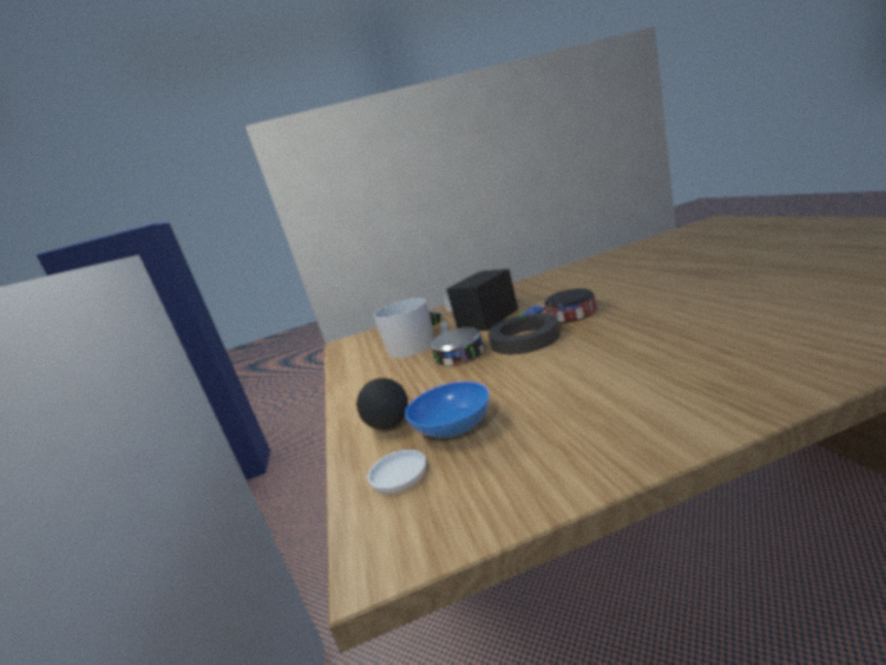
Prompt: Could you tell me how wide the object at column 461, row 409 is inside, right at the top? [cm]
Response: 10 cm

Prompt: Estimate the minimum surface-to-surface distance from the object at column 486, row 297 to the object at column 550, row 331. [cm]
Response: 5 cm

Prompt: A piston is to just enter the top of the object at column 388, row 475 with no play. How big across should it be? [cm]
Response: 6 cm

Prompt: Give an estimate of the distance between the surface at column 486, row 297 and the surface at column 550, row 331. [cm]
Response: 17 cm

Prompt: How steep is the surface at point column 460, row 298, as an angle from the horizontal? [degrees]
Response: 90 deg

